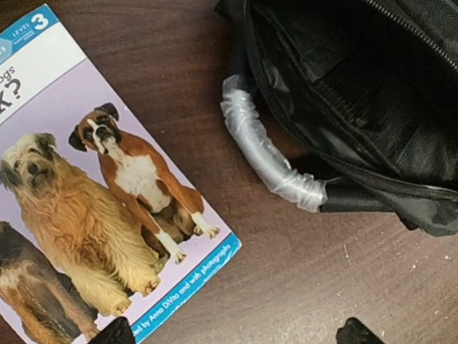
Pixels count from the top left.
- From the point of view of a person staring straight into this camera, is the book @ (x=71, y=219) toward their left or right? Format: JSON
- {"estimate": "right"}
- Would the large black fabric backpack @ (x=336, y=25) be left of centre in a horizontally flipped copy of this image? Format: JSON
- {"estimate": "yes"}
